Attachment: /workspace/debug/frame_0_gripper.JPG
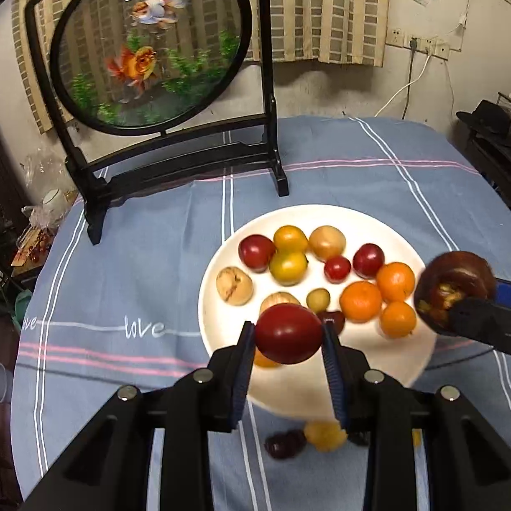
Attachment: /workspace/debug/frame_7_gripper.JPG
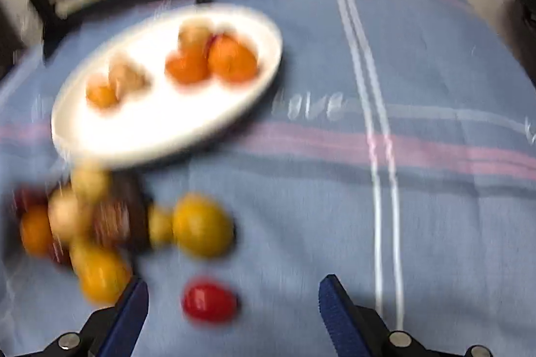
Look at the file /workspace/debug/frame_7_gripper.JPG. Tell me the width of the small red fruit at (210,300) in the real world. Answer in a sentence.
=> It measures about 3.4 cm.
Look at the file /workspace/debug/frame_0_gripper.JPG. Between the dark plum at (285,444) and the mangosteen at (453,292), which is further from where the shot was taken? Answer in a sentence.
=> The dark plum is farther.
